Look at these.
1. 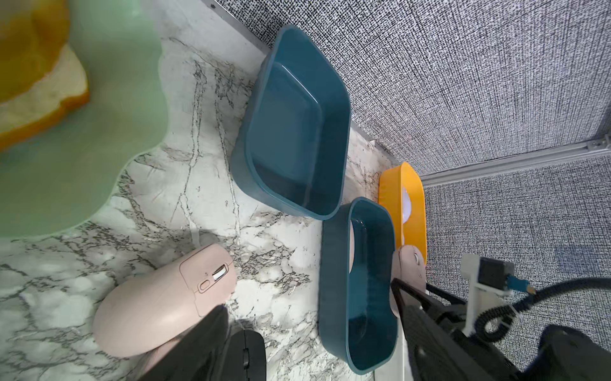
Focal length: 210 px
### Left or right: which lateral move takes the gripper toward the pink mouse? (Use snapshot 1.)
left

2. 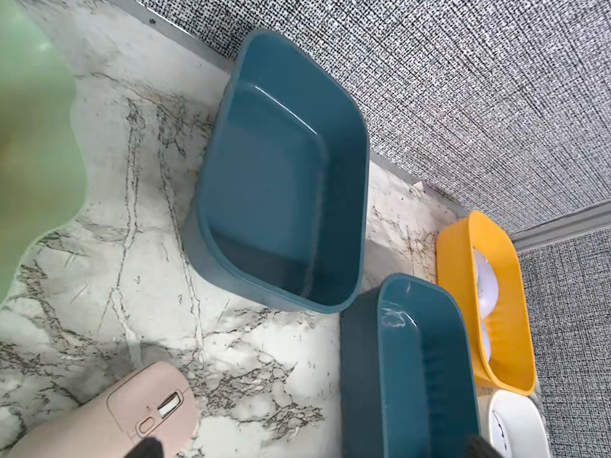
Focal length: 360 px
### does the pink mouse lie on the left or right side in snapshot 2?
left

